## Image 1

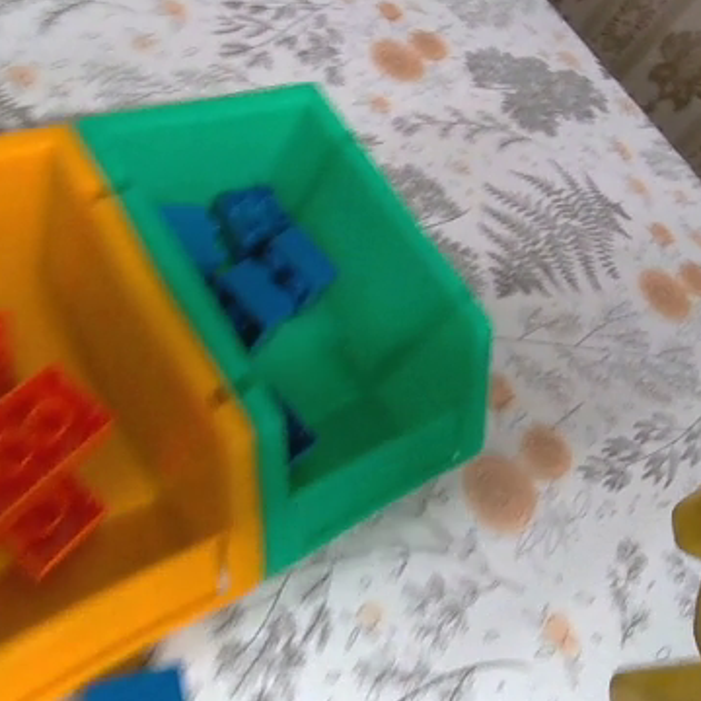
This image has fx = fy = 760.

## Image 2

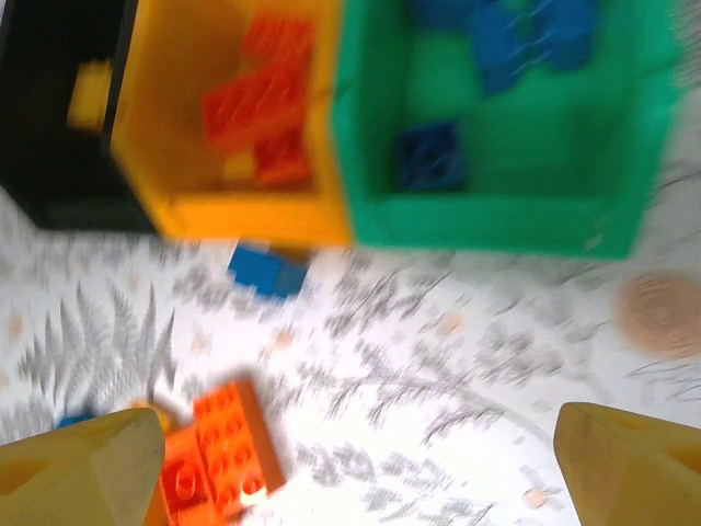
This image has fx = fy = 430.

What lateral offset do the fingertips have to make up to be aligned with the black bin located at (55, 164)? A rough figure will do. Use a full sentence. Relative to the jaws, the side-to-side position of the black bin located at (55, 164) is 21 cm to the left.
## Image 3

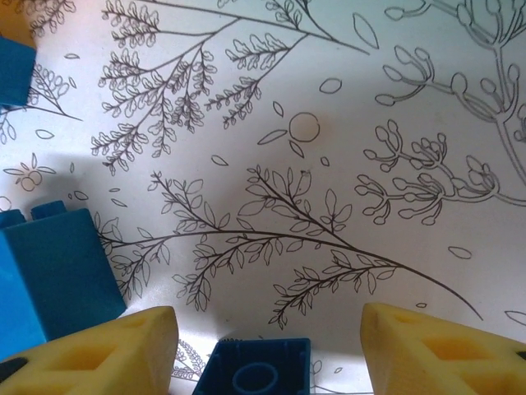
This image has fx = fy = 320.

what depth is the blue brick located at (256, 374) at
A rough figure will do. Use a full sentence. The blue brick located at (256, 374) lies at roughly 10 cm from the camera.
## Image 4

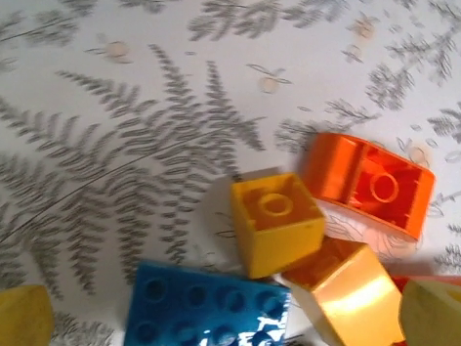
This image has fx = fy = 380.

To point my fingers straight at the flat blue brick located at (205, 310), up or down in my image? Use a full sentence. Pointing the TCP at the flat blue brick located at (205, 310) means moving it in the image down.
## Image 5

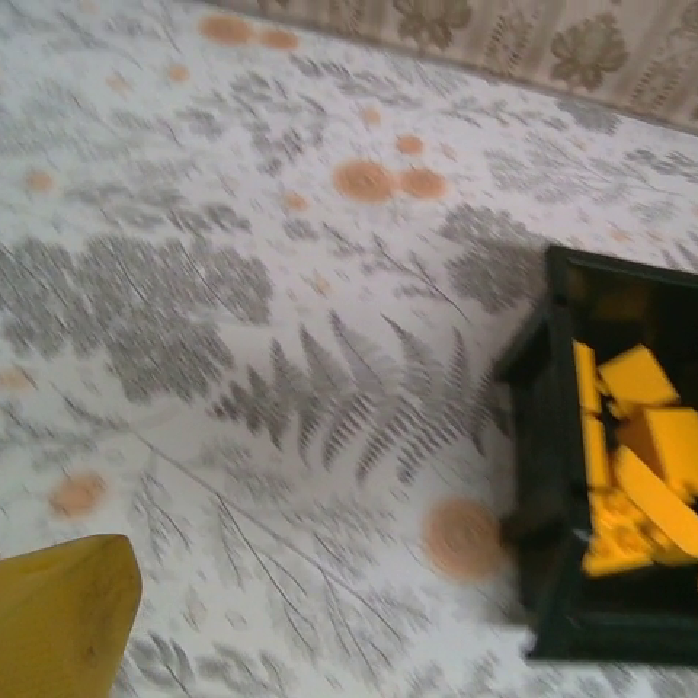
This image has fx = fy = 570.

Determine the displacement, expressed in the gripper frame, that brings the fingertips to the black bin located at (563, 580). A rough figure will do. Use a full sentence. In the tool frame, the black bin located at (563, 580) is offset from the fingertips by 6 cm to the right, 10 cm down and 8 cm forward.
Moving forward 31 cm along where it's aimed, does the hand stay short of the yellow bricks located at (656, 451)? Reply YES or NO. NO
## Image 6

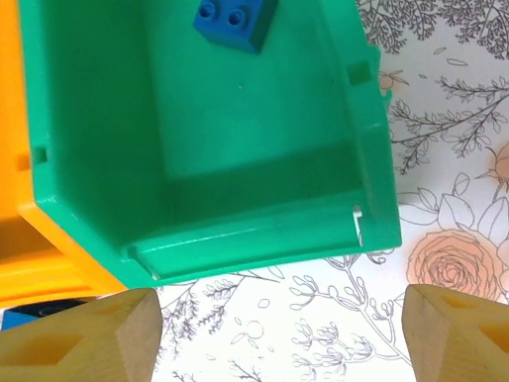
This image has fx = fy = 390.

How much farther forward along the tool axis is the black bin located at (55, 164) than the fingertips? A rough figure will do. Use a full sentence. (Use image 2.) Along where the gripper points, the separation between its tips and the black bin located at (55, 164) is 23 cm.
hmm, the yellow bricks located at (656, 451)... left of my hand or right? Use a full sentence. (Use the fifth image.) The yellow bricks located at (656, 451) are positioned to the gripper's right.
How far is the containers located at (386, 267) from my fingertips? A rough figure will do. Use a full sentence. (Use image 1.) The containers located at (386, 267) are located 25 cm from the end effector's fingertips.
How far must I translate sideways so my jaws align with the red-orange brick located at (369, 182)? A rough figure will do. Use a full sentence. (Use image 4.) Measured left/right from the fingertips, the red-orange brick located at (369, 182) sits 7 cm to the right.
